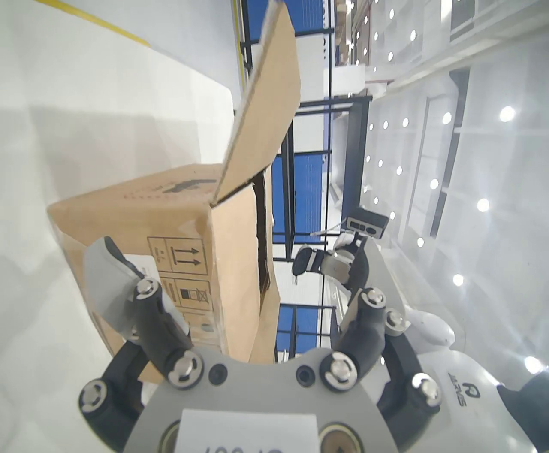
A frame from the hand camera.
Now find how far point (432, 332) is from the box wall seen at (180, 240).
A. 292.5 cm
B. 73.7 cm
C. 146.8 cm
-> B. 73.7 cm
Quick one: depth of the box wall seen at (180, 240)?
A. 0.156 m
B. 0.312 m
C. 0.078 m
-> A. 0.156 m
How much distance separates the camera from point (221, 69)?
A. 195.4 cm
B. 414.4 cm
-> A. 195.4 cm
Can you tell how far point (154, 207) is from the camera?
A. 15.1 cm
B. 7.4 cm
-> A. 15.1 cm
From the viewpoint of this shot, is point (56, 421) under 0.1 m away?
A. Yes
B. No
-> B. No
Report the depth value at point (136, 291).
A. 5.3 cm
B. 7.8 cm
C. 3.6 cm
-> B. 7.8 cm
